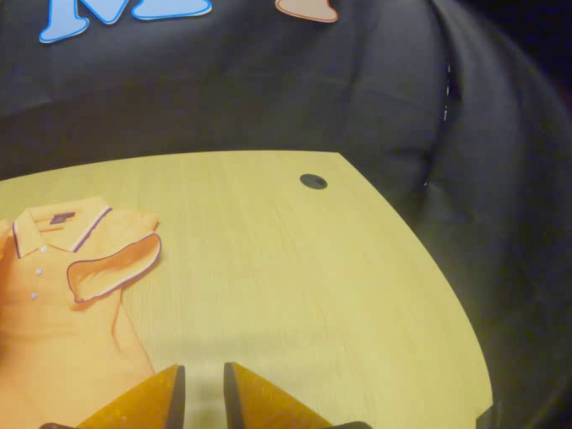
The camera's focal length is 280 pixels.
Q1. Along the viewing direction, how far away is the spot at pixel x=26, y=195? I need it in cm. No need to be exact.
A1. approx. 37 cm

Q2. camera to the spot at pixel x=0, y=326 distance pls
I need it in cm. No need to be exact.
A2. approx. 15 cm

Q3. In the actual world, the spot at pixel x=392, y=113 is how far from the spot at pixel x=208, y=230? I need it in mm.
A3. approx. 573 mm

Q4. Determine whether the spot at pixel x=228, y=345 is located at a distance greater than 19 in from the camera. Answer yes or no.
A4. no

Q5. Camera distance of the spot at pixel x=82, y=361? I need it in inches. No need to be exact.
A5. approx. 7 in

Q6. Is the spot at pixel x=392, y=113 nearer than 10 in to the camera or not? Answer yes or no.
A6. no

